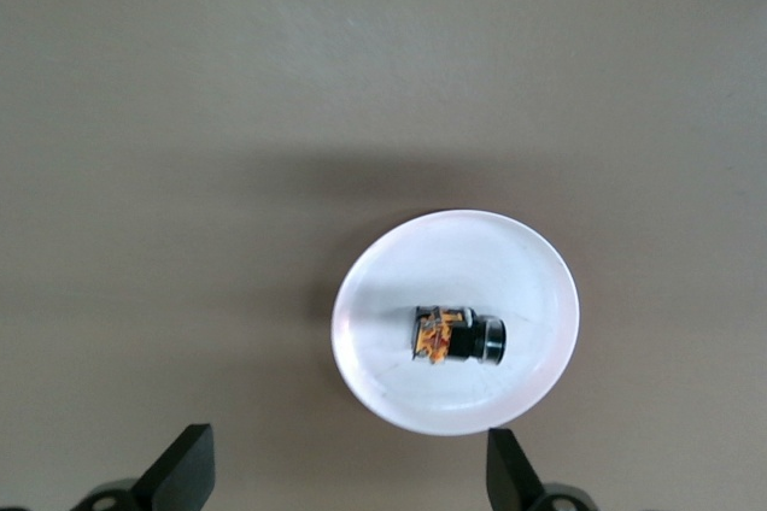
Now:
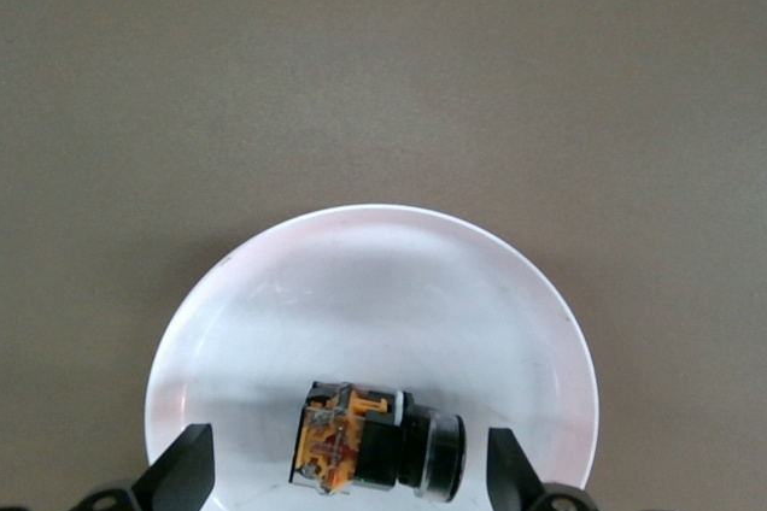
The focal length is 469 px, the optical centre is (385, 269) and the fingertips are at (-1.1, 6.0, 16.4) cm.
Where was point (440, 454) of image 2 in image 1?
[493, 341]
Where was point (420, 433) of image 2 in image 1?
[481, 330]
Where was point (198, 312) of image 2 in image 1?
[358, 270]
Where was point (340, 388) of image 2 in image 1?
[432, 309]
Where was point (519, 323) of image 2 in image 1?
[534, 266]
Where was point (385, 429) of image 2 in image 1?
[463, 330]
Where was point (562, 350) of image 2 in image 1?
[558, 281]
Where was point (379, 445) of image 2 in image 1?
[460, 338]
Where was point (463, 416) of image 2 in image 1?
[504, 320]
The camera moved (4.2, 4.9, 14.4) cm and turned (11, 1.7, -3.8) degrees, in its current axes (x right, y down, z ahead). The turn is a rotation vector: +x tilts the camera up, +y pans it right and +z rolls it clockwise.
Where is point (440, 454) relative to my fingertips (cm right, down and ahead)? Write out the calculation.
In image 1: (493, 341)
Lens distortion: small
With the camera's turn undone = (493, 341) rotated by (-11, -1.7, 3.8) degrees = (475, 443)
Parallax in x = 475 - 440 = 35 px
Pixels from centre = 475 - 385 = 90 px
Depth = (focal length * move right - pixels from centre * move ahead) / parallax = (469 * 4.2 - 90 * 14.4) / 35 = (1969.8 - 1296) / 35 = 673.8 / 35 = 19.3 cm
Right of the camera = (x - centre x) * depth / focal length = (440 - 385) * 19.3 / 469 = 2.3 cm
Down from the camera = (y - centre y) * depth / focal length = (454 - 269) * 19.3 / 469 = 7.6 cm
From the fingertips = (right, down, depth) - fingertips = (2.3, 7.6, 19.3) - (-1.1, 6.0, 16.4) = (3.4, 1.6, 2.9) cm
Between the fingers? no
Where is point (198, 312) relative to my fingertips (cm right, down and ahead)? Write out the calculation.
In image 1: (358, 270)
Lens distortion: small
With the camera's turn undone = (358, 270) rotated by (-11, -1.7, 3.8) degrees = (340, 359)
Parallax in x = 340 - 198 = 142 px
Pixels from centre = 340 - 385 = -45 px
Depth = (focal length * move right - pixels from centre * move ahead) / parallax = (469 * 4.2 - (-45) * 14.4) / 142 = (1969.8 - (-648)) / 142 = 2617.8 / 142 = 18.4 cm
Right of the camera = (x - centre x) * depth / focal length = (198 - 385) * 18.4 / 469 = -7.3 cm
Down from the camera = (y - centre y) * depth / focal length = (312 - 269) * 18.4 / 469 = 1.7 cm
From the fingertips = (right, down, depth) - fingertips = (-7.3, 1.7, 18.4) - (-1.1, 6.0, 16.4) = (-6.2, -4.3, 2.0) cm
Between the fingers? no
